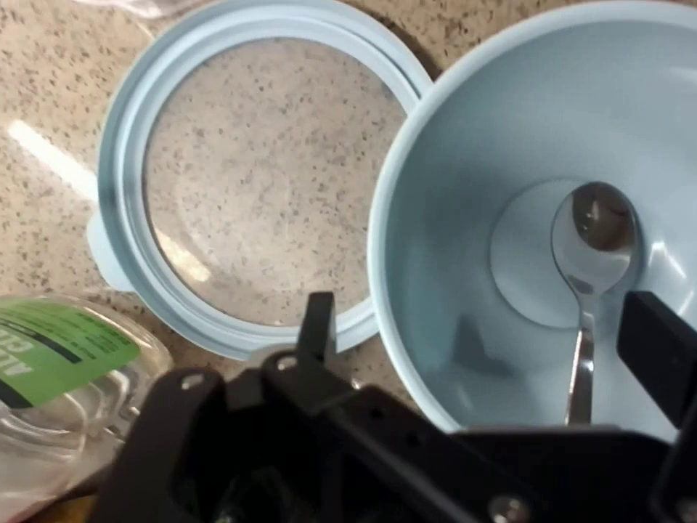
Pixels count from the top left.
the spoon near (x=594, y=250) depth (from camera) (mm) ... 256
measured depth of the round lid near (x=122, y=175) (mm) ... 292
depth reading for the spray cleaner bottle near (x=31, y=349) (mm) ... 227
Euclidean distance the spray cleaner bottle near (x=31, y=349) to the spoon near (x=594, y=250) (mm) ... 256
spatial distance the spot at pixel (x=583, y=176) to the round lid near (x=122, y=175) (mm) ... 240
